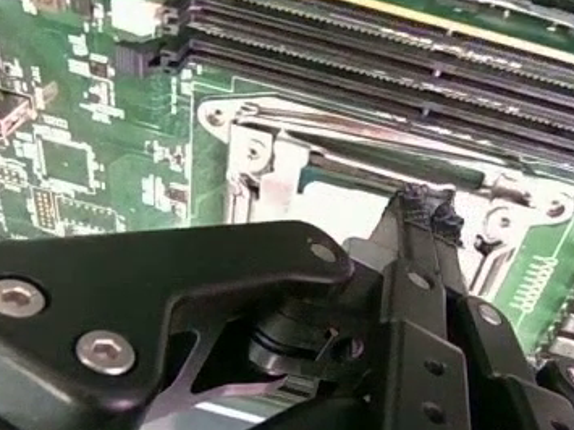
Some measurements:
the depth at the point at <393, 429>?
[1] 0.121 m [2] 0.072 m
[2]
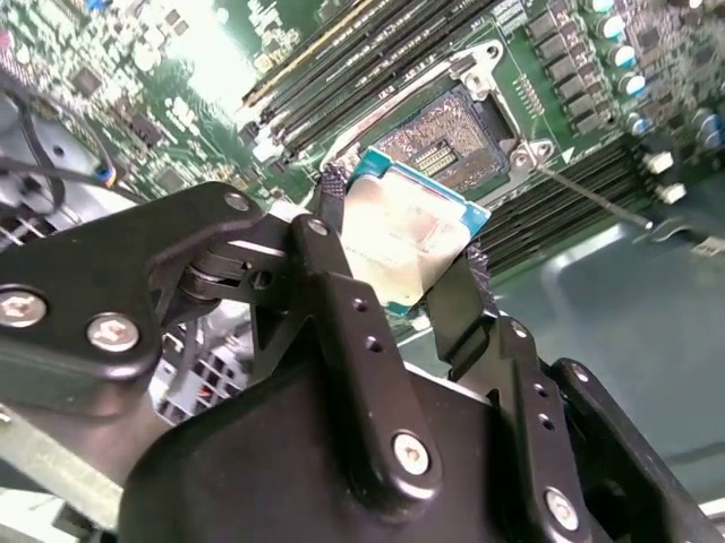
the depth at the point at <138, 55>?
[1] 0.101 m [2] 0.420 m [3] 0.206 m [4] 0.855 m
[3]
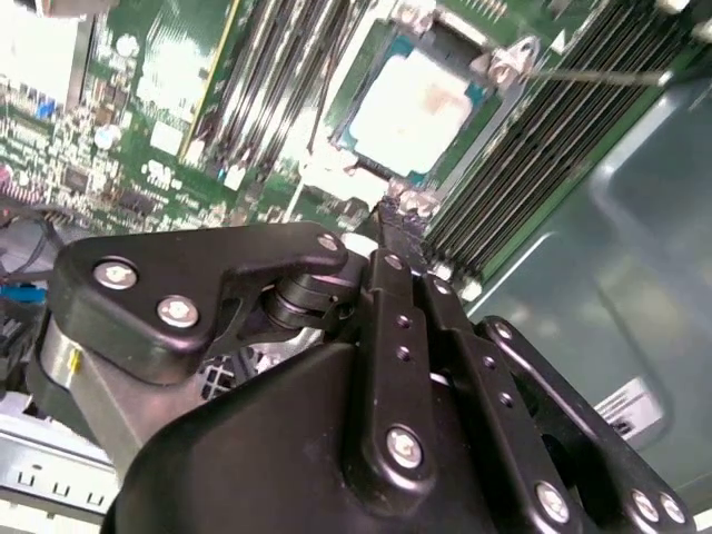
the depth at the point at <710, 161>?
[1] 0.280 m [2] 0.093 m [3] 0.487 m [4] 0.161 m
[4]
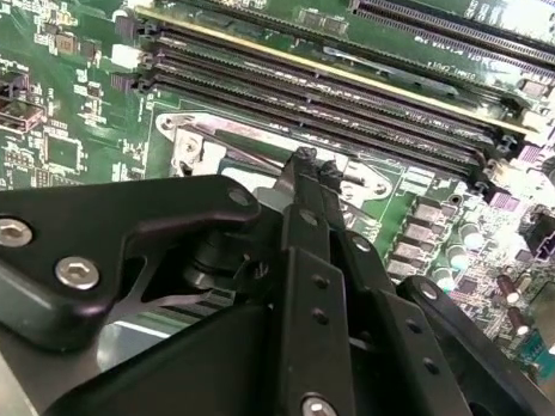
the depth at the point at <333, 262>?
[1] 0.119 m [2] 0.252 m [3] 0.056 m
[1]
